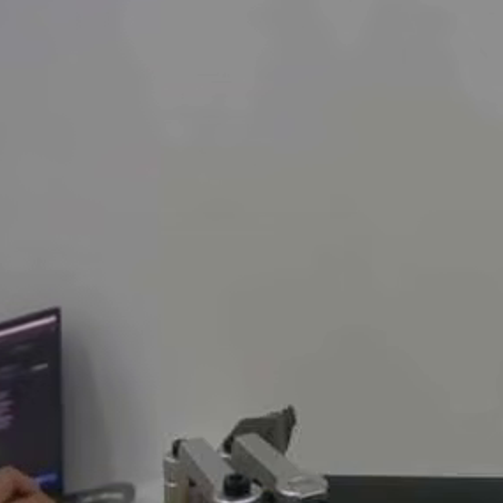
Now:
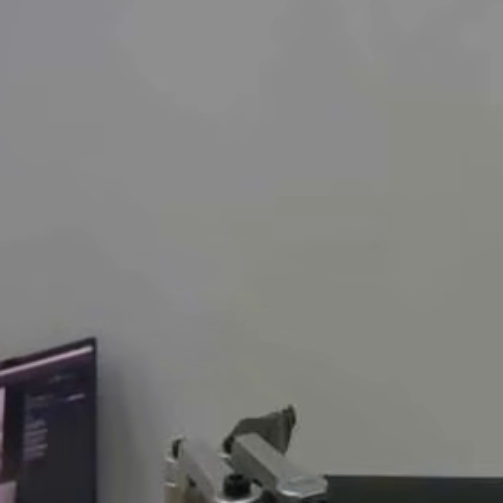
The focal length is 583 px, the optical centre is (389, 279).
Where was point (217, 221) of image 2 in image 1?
[182, 190]
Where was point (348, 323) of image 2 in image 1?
[313, 292]
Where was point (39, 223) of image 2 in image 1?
[0, 192]
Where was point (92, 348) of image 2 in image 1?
[56, 318]
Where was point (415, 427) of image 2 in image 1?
[379, 394]
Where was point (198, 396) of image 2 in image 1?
[164, 365]
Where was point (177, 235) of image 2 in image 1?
[141, 204]
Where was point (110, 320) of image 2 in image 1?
[74, 290]
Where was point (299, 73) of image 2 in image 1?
[263, 40]
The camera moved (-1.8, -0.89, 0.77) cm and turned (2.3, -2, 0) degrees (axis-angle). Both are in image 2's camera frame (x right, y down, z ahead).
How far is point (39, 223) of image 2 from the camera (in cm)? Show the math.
Match in image 1: (0, 192)
Lens distortion: too large to triangulate
Depth by eye: about 81.1 cm
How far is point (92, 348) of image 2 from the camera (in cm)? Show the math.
Match in image 1: (56, 318)
Lens distortion: small
With the camera's turn undone = (56, 318) rotated by (-2.3, 2, 0) degrees = (81, 341)
Disparity in x = 81 - 92 = -11 px
Pixels from centre = 81 - 389 = -308 px
Depth = (focal length * move right - pixels from centre * move ahead) / disparity = (583 * (-1.8) - (-308) * 0.77) / (-11) = (-1049.4 - (-237.16)) / (-11) = -812.24 / (-11) = 73.8 cm
